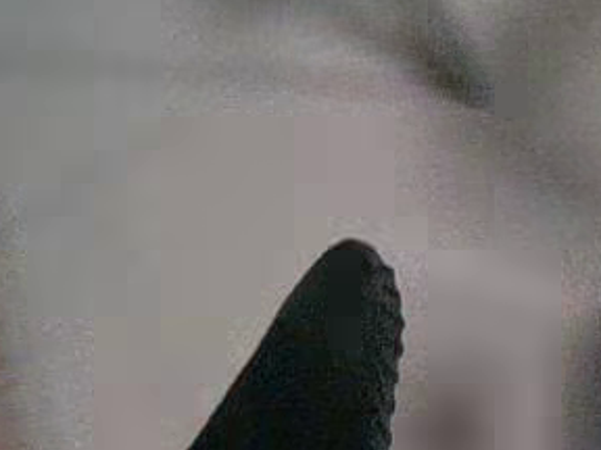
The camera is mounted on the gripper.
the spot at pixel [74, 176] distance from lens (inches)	36.1
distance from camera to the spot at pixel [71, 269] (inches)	34.9
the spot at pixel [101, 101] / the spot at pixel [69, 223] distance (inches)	5.3
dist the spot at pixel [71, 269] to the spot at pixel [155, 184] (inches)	4.7
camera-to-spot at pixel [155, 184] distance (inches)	34.6
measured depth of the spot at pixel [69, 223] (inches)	35.5
